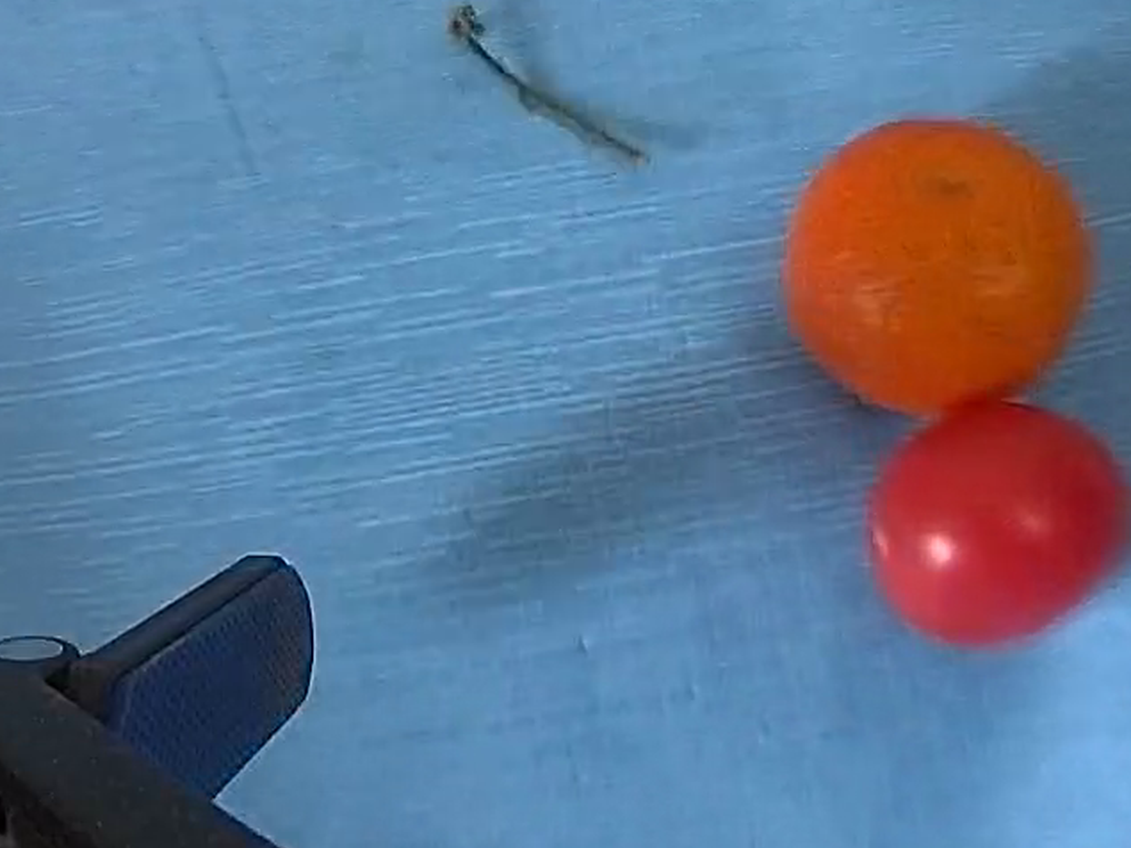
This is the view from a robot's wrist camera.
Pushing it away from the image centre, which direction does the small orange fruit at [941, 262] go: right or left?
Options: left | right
right

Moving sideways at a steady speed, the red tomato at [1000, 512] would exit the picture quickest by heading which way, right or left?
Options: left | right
right

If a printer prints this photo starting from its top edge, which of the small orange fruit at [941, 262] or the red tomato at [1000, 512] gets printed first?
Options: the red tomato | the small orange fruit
the small orange fruit

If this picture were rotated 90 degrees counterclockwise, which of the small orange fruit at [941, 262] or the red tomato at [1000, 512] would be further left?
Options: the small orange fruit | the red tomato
the small orange fruit

